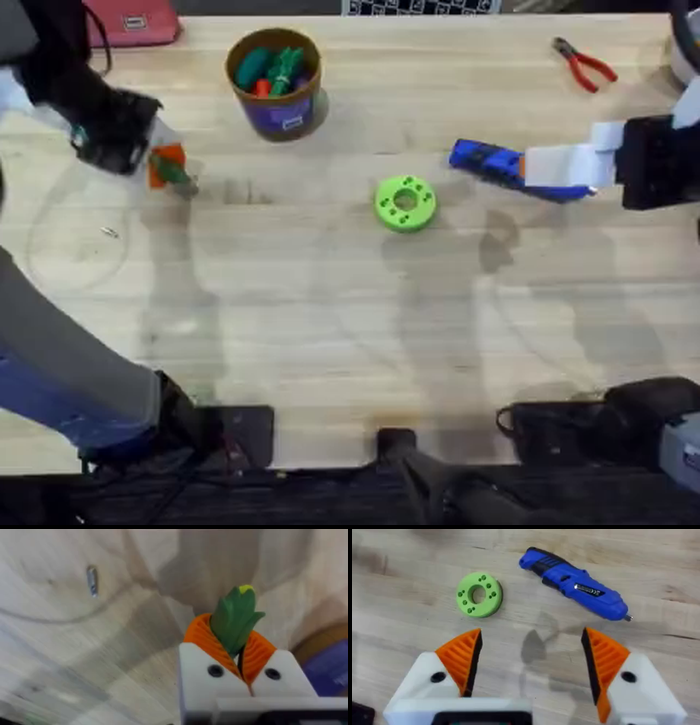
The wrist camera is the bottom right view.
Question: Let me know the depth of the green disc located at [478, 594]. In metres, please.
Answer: Around 0.402 m.

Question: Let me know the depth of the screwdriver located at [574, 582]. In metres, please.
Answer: Around 0.332 m.

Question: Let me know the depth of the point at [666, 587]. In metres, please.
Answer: Around 0.347 m.

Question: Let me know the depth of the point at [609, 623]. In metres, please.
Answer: Around 0.359 m.

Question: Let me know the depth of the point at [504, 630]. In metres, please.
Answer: Around 0.391 m.

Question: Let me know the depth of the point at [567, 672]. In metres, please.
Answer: Around 0.367 m.

